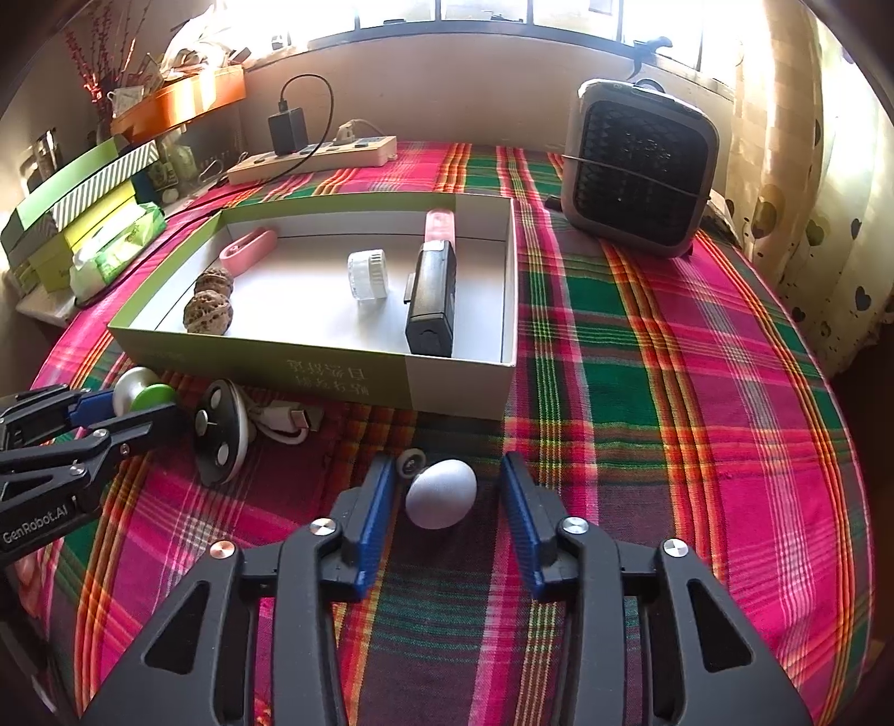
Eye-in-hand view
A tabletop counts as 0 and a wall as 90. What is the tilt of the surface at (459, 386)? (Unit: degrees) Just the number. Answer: 89
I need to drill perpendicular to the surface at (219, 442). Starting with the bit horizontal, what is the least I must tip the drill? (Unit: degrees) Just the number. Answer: 61
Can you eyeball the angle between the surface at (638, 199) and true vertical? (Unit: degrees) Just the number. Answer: 5
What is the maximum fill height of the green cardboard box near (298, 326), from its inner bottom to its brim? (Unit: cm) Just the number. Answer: 3.3
